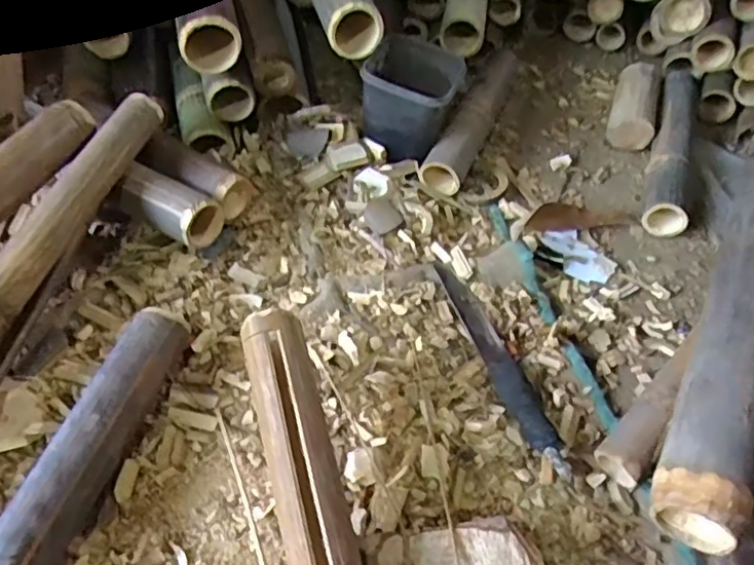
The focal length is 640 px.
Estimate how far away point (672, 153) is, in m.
0.854
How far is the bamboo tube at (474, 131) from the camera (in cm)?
89.0
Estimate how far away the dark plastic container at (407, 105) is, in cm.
83.1
